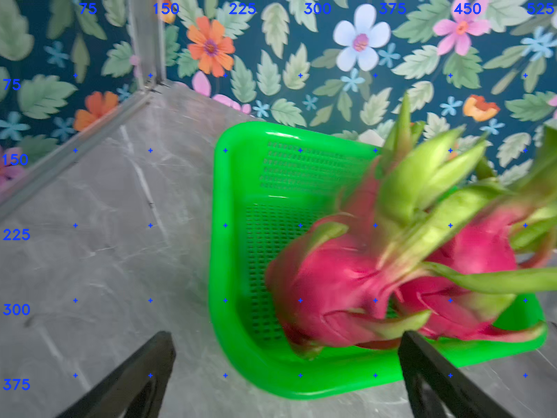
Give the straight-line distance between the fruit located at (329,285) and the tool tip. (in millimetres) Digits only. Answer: 85
